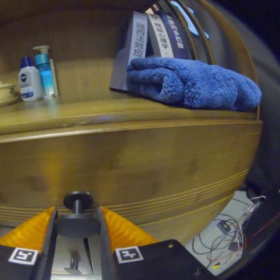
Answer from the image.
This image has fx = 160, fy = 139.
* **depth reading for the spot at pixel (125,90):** 29.5cm
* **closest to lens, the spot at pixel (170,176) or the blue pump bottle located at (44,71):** the spot at pixel (170,176)
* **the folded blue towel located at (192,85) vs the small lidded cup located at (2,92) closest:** the folded blue towel
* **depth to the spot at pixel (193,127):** 13.4cm
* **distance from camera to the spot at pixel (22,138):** 9.0cm
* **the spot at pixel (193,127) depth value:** 13.4cm
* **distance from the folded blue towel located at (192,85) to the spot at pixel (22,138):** 15.0cm
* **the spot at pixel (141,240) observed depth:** 8.1cm
